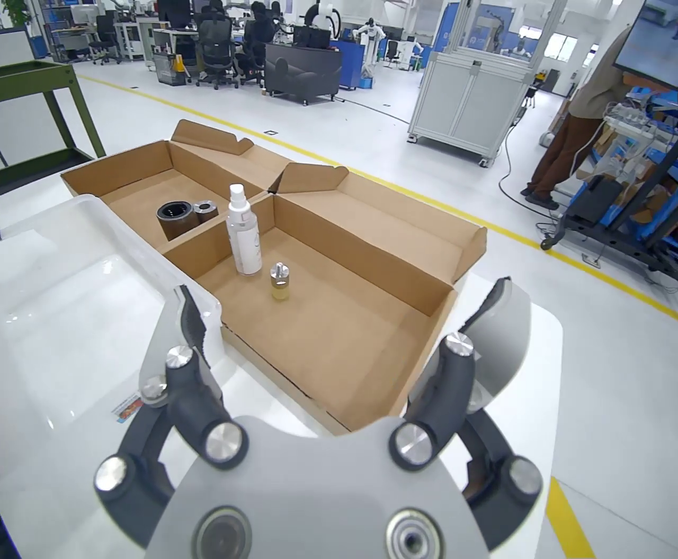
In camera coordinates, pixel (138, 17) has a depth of 381.6 centimeters.
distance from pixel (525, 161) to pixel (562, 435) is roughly 314.1 centimeters
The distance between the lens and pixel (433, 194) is 199.7 centimeters.
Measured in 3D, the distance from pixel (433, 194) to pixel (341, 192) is 168.0 centimeters.
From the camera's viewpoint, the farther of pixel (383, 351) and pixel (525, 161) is pixel (525, 161).
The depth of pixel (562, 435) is 80.0 centimeters.
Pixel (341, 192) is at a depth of 58.7 centimeters.
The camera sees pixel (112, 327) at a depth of 31.8 centimeters.
